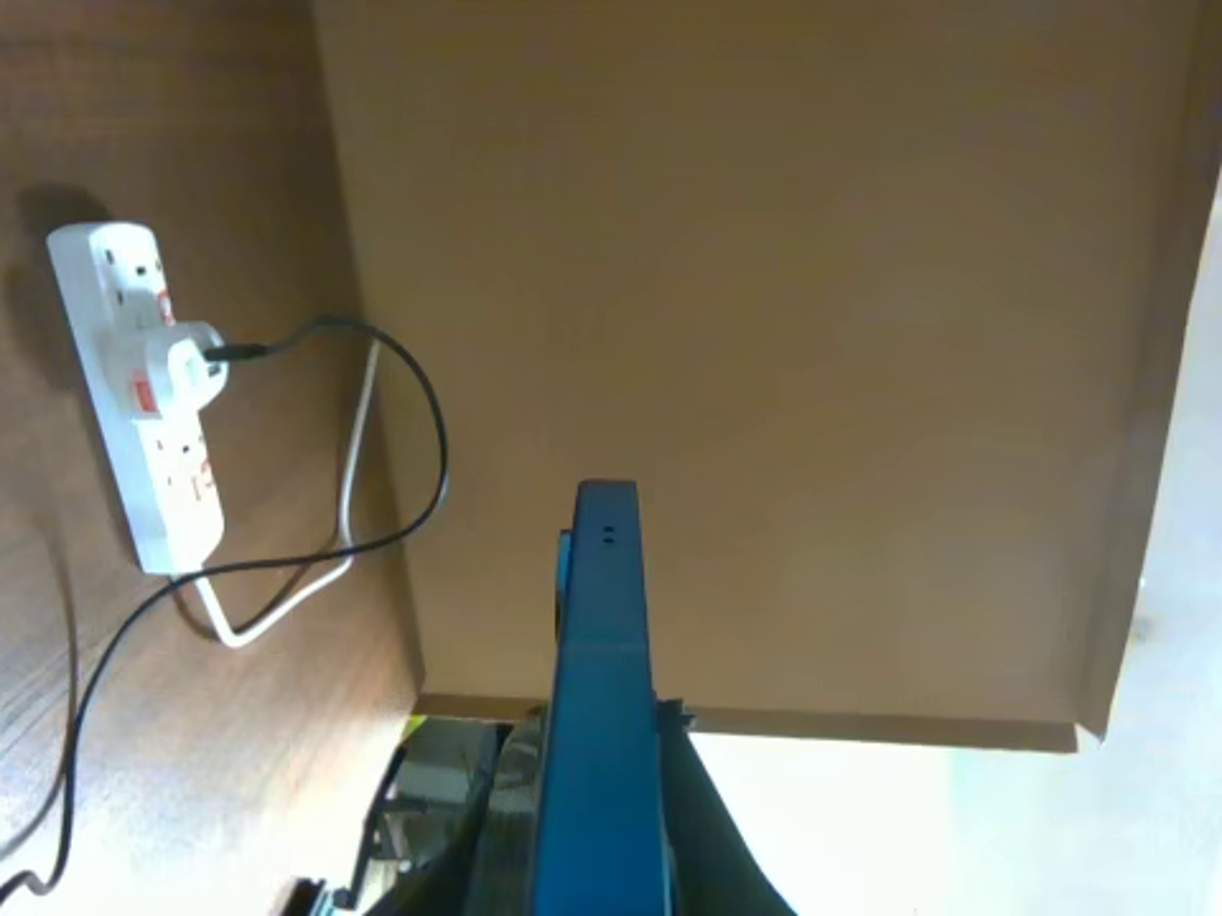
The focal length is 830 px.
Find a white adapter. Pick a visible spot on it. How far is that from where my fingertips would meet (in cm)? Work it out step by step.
Where the fingertips would meet: pixel (609, 752), depth: about 9.5 cm
White adapter: pixel (154, 380), depth: about 43.5 cm
Ahead = object depth - fingertip depth = 43.5 - 9.5 = 34.0 cm
Right of the fingertips: about -24.5 cm
Down from the fingertips: about -7.6 cm
Straight-line distance = sqrt(ahead^2 + right^2 + down^2) = sqrt(34.0^2 + (-24.5)^2 + (-7.6)^2) = 42.6 cm
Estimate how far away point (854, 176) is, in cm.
73.8
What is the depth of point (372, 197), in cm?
81.0
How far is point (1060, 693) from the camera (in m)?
0.907
